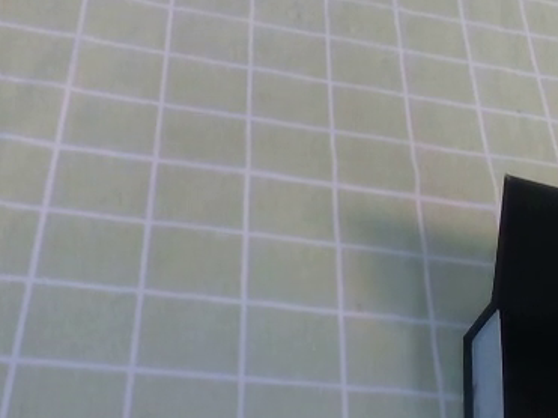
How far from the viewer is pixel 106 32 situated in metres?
0.53

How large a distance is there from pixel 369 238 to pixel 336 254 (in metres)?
0.02

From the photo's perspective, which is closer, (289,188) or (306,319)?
(306,319)

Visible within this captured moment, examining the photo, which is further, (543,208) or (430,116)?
(430,116)

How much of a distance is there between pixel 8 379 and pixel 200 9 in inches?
10.37

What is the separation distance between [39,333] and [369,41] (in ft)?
0.93

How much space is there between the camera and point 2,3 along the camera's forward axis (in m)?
0.53

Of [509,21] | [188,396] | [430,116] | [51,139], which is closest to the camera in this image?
[188,396]

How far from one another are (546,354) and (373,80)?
0.22 metres

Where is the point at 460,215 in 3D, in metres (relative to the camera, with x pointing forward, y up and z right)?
(0.506, -0.004, 0.103)

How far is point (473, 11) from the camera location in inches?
24.51

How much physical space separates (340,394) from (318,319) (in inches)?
1.58

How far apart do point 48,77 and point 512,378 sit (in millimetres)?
288

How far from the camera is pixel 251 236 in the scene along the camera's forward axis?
466 millimetres

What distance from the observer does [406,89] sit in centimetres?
55.8

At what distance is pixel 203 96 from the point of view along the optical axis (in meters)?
0.52

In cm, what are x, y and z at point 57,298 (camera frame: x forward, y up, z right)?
(42.2, -4.1, -10.0)

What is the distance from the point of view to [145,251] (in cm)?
44.7

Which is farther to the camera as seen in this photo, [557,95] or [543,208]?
[557,95]

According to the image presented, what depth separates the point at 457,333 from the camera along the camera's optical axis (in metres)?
0.46

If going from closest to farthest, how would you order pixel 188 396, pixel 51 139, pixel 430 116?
pixel 188 396 → pixel 51 139 → pixel 430 116

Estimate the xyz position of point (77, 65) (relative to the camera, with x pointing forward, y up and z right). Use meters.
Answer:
(0.510, 0.079, -0.110)

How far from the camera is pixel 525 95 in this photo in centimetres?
58.1
